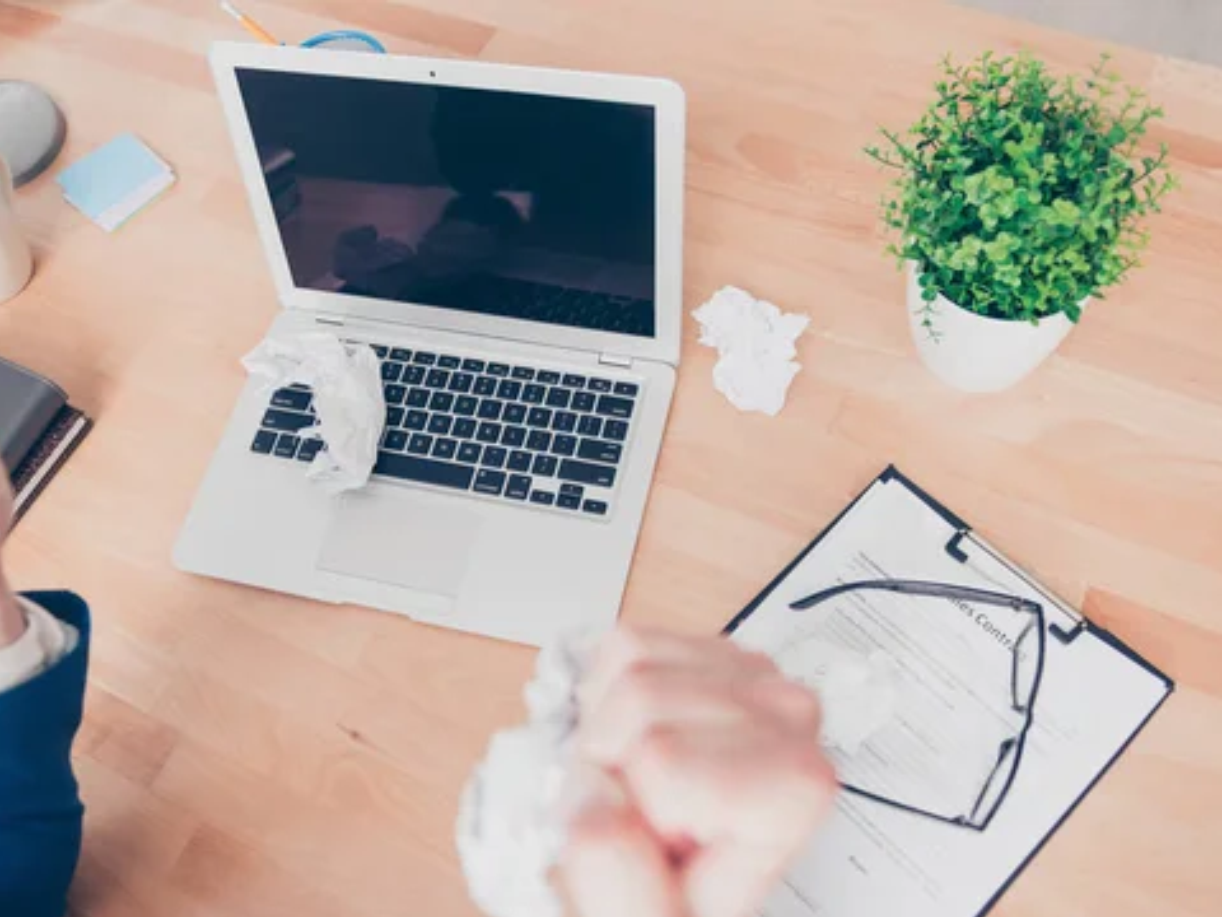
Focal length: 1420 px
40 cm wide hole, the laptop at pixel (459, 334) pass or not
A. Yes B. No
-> A.
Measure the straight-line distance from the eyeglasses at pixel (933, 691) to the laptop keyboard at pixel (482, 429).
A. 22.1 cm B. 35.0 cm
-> B.
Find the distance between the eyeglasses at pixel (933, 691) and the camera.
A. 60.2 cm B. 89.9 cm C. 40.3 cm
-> B.
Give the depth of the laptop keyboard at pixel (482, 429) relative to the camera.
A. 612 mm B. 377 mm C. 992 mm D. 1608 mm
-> C.
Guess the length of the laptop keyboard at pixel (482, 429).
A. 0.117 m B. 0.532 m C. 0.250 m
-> C.
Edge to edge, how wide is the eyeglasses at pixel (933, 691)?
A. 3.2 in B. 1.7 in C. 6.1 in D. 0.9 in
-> C.
